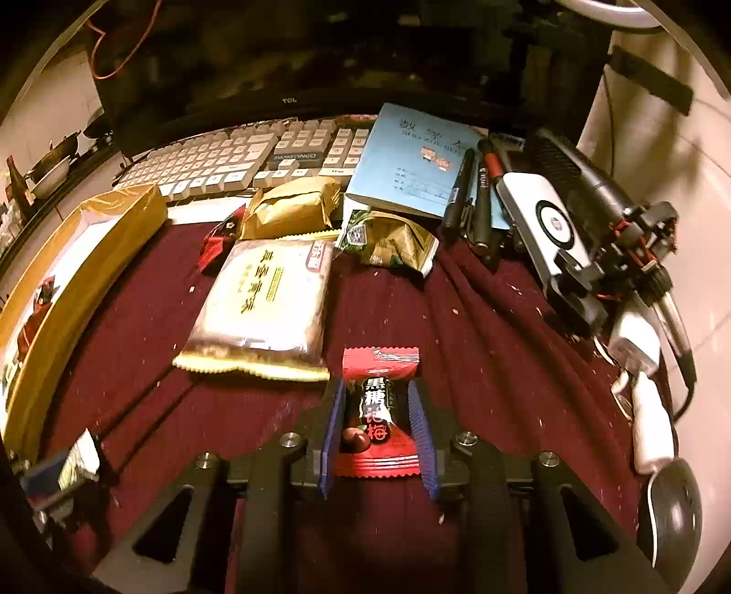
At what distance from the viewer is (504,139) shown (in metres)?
0.245

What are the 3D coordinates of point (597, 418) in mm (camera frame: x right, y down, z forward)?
(121, 57, 107)

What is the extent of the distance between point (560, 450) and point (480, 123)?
0.329 metres

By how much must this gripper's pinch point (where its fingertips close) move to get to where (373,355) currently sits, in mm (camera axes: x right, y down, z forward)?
(-1, -17, 2)

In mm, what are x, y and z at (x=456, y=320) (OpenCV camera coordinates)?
(46, 4, 150)

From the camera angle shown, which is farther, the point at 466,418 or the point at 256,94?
the point at 256,94

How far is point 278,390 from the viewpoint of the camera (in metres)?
0.128

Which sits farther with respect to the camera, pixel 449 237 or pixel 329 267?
pixel 449 237

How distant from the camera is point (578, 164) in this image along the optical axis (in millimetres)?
148

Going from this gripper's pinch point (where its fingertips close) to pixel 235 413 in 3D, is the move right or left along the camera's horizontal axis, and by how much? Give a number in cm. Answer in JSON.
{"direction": "left", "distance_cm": 6.8}

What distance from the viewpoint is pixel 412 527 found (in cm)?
9.0

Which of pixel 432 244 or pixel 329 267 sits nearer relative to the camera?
pixel 329 267

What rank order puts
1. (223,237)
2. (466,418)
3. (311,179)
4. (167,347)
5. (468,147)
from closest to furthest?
(466,418)
(167,347)
(223,237)
(311,179)
(468,147)

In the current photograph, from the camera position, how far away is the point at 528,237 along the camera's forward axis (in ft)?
0.544

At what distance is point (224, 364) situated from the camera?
4.78 inches

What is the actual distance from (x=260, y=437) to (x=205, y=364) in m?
0.045

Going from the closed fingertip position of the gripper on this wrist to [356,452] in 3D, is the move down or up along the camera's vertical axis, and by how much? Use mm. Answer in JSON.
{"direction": "down", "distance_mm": 20}

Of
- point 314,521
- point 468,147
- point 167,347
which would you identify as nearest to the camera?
point 314,521

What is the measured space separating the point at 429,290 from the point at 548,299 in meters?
0.071

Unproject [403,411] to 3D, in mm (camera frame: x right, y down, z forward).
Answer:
(13, 43, 119)

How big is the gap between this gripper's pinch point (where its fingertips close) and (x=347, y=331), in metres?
0.036

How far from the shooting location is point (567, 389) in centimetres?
11.9

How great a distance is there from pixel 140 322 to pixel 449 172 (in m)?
0.275

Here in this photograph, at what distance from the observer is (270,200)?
18.3cm

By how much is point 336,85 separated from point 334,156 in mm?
112

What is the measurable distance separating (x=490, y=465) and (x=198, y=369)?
13.2 cm

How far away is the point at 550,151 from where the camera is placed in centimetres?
16.8
